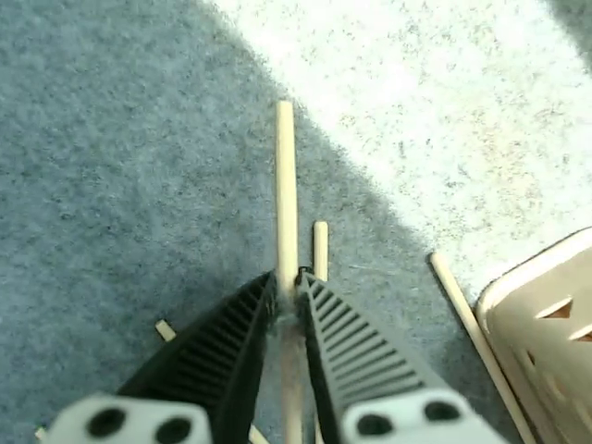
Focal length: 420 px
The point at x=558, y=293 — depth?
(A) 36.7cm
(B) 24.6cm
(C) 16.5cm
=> (C)
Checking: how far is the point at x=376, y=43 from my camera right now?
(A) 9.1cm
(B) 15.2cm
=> (B)
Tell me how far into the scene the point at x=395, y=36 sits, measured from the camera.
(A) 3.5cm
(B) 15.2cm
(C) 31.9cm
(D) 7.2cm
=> (B)
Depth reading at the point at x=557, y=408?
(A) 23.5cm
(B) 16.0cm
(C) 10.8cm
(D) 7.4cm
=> (B)
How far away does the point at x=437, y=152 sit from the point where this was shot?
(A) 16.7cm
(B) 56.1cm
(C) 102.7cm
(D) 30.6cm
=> (A)
